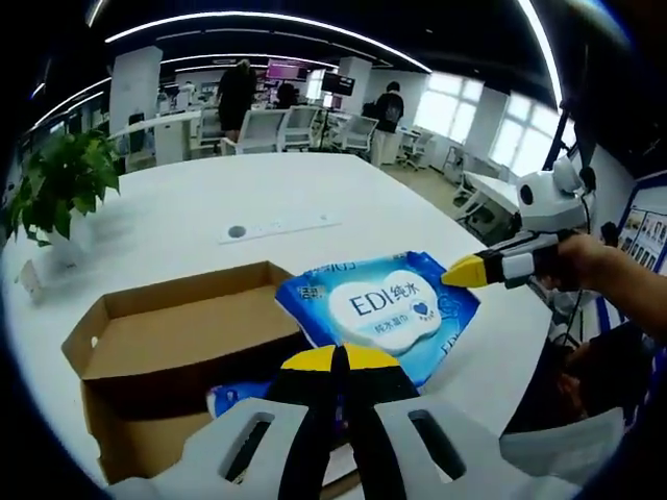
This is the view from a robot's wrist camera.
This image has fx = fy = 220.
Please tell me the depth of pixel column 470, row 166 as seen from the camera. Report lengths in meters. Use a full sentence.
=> The distance from the camera to pixel column 470, row 166 is 2.07 meters.
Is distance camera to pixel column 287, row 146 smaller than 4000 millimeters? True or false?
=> true
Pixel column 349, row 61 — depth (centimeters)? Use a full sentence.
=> Seen from the camera, pixel column 349, row 61 lies at a depth of 458 centimeters.
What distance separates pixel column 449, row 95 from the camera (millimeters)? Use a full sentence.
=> Seen from the camera, pixel column 449, row 95 lies at a depth of 3839 millimeters.
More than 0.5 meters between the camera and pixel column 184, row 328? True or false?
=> false
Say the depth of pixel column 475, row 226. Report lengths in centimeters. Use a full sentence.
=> The estimated depth of pixel column 475, row 226 from the camera is 209 centimeters.
